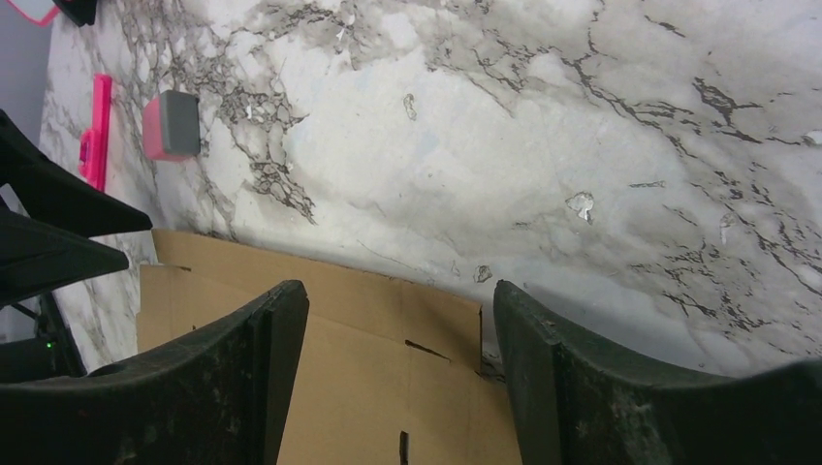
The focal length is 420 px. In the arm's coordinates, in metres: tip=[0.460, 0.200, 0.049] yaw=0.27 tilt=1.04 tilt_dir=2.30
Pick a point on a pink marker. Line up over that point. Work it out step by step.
Pink marker: at (95, 136)
Spot straight below the gripper: (447, 281)
Offset right in the image ≈ -0.397 m
Offset up in the image ≈ 0.121 m
Image right, in the arm's axes = (cos(yaw), sin(yaw)) = (cos(0.27), sin(0.27)) = (0.964, 0.267)
Image up, in the arm's axes = (-sin(yaw), cos(yaw)) = (-0.267, 0.964)
Move = offset right · image right + offset up · image up = -0.397 · (0.964, 0.267) + 0.121 · (-0.267, 0.964) = (-0.415, 0.011) m
New position = tip + move = (0.460, 0.200) + (-0.415, 0.011) = (0.045, 0.211) m
Distance to move = √((-0.415)² + 0.011²) = 0.415 m
Lined up to begin with (within 0.02 m)? 0.415 ≥ 0.02, so no
